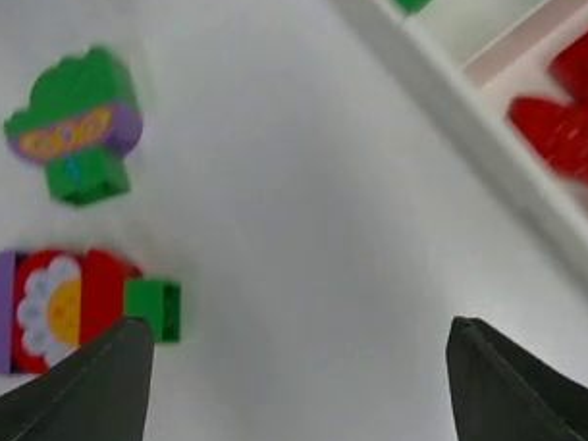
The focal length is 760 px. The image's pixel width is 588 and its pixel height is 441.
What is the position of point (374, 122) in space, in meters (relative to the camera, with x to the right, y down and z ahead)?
(0.042, -0.050, 0.391)

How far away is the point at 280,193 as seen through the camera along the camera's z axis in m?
0.393

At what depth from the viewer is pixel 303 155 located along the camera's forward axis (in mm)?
394

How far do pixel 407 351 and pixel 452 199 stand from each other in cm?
7.9

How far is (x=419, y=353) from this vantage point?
36.9cm

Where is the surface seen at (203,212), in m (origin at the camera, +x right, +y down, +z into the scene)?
(-0.047, -0.004, 0.398)

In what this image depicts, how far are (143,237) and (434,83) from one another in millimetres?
172

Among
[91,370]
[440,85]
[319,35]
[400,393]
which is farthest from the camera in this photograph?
[319,35]

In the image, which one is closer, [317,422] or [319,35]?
[317,422]

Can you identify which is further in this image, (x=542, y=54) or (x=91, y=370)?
(x=542, y=54)

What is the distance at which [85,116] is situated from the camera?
38.3 cm

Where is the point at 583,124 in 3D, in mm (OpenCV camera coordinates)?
(135, -45, 350)

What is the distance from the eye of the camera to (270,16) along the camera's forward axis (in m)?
0.409

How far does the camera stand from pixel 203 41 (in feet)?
1.356

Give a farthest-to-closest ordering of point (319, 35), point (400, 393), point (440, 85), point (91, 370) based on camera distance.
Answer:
1. point (319, 35)
2. point (400, 393)
3. point (440, 85)
4. point (91, 370)

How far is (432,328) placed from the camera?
0.370 metres

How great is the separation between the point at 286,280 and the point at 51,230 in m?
0.132

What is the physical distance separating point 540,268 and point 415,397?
8.7 centimetres

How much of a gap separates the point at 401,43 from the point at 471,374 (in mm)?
227

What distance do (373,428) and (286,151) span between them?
147mm

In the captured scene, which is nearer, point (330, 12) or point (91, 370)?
point (91, 370)

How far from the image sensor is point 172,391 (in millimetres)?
386

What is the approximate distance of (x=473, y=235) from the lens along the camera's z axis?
374mm
